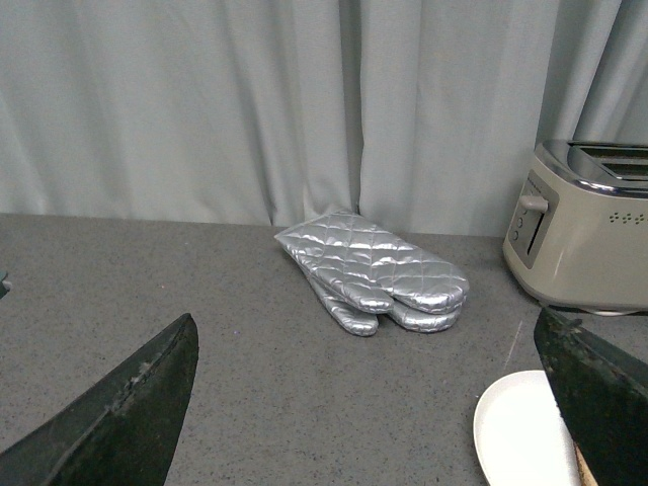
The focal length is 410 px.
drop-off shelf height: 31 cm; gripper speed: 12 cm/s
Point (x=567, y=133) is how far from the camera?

It's 57.9 cm away.

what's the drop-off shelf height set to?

31 cm

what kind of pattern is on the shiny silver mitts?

they have a quilted pattern of stitched lines.

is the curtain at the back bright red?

no, it's a pale whitish grey.

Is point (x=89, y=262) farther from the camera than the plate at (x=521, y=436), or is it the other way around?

It would be point (x=89, y=262).

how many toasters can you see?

there's just one toaster.

